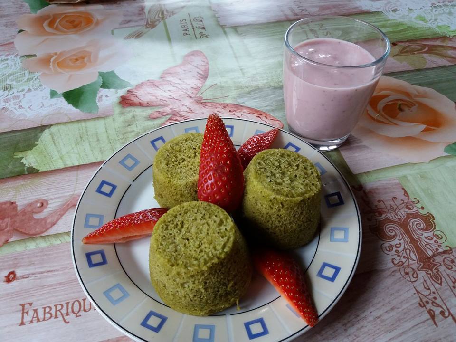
Input: Teleop here, how wide is the sliced strawberry located at (219, 167) so I can set the jaws? Roughly is fine.
Output: 3 centimeters
Input: the green matcha cake located at (198, 259) how wide
Roughly is fine.
Output: 7 centimeters
Input: Check whether the width of the drinking glass located at (330, 76) is under 20 centimeters. (yes/no)
Output: Yes
Input: whats closer to the camera the drinking glass located at (330, 76) or the green matcha cake located at (198, 259)
Output: The green matcha cake
Input: What is the longest measurement of the sliced strawberry located at (219, 167)? Roughly is fine.
Output: 6 centimeters
